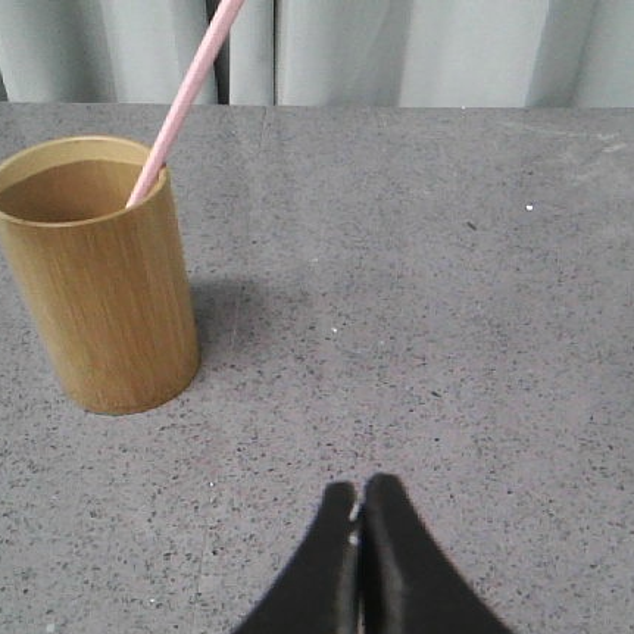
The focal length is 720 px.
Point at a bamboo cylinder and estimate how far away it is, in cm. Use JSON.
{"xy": [99, 272], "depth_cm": 33.1}
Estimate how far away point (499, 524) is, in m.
0.36
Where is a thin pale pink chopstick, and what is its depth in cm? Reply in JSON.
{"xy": [171, 118], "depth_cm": 33.3}
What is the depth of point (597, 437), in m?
0.40
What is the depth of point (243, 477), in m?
0.38
